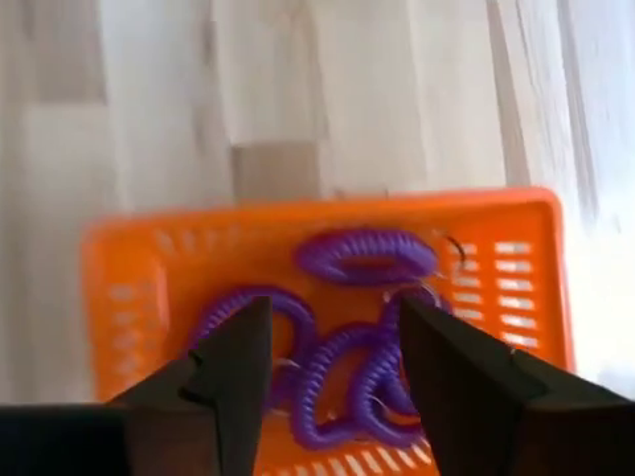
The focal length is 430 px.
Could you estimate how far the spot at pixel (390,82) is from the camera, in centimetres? 20.0 cm
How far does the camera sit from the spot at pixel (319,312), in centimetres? 18.3 cm
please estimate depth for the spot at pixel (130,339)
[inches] 5.0 in
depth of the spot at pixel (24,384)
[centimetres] 15.2 cm
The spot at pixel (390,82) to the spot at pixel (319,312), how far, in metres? 0.111 m
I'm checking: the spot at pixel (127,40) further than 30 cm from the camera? no
